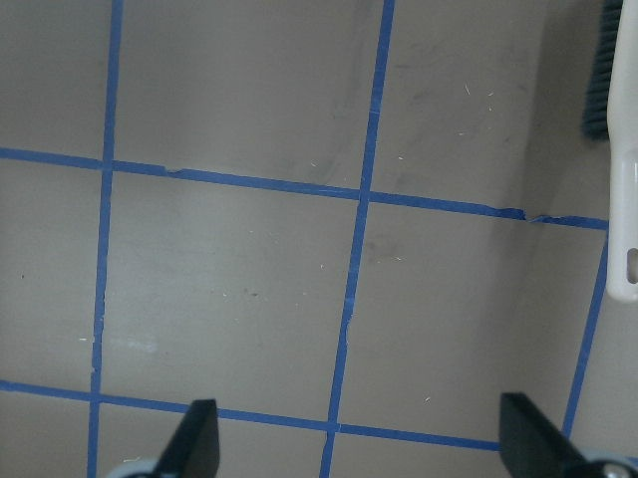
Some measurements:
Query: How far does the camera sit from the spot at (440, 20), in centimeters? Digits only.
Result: 40.9
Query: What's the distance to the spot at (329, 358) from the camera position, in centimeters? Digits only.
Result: 46.2
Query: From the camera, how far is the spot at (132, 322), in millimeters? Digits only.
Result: 460
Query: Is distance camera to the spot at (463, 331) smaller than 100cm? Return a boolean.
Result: True
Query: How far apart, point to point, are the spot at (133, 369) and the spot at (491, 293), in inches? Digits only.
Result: 14.4
